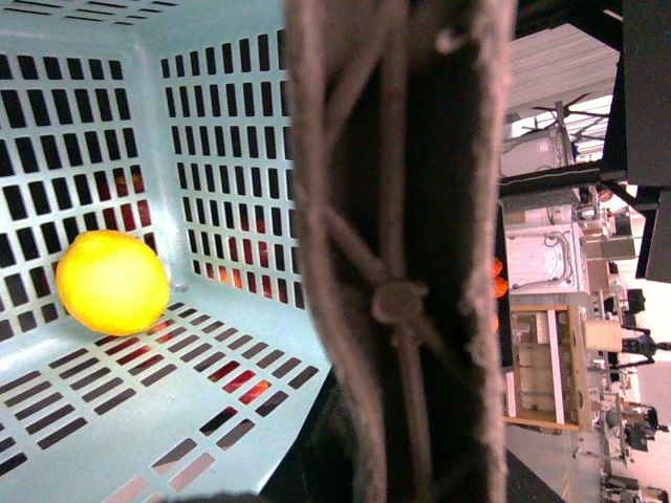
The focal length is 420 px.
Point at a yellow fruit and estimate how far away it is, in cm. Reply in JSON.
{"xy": [110, 277], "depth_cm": 27.3}
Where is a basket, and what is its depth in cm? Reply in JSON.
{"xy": [145, 121], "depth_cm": 30.7}
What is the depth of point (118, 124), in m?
0.299
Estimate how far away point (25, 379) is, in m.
0.272
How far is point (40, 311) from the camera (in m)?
0.283
